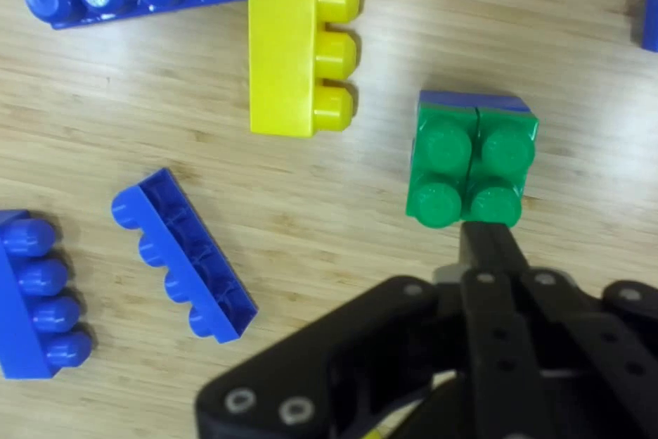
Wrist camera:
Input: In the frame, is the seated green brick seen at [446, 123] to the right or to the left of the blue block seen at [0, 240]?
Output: Right
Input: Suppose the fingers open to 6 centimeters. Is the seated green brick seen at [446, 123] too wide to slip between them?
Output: No
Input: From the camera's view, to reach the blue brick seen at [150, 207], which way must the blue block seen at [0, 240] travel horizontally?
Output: Right
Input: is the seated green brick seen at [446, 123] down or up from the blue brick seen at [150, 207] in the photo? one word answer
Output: Up
